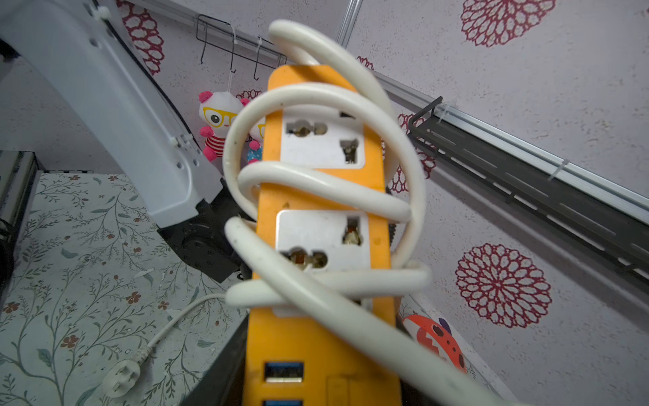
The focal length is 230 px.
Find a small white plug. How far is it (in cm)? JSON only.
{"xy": [120, 379], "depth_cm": 29.2}
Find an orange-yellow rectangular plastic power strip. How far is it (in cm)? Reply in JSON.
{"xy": [343, 379], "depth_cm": 6.9}
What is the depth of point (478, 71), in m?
0.511
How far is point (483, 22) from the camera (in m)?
0.499
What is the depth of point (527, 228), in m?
0.472
